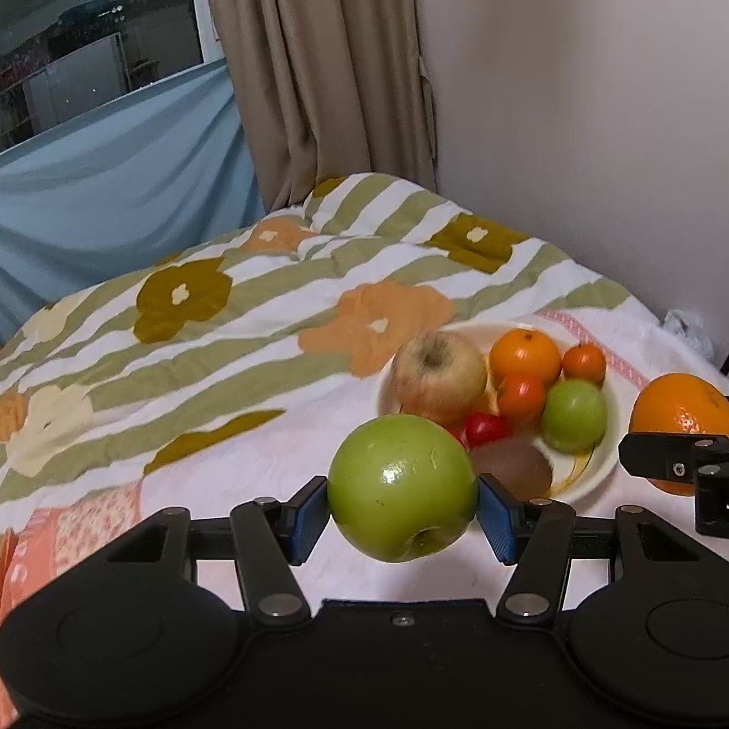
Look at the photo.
Q: Of the two, the green apple at pixel (400, 481) and the white bowl, which one is farther back?
(A) the white bowl
(B) the green apple
A: A
Q: What's the distance between the green apple at pixel (400, 481) and the striped flowered quilt at pixel (151, 365)?
(A) 75.6 cm
(B) 43.5 cm
(C) 25.1 cm
A: A
Q: Is the width of the green apple at pixel (400, 481) above 10 cm?
(A) Yes
(B) No
A: B
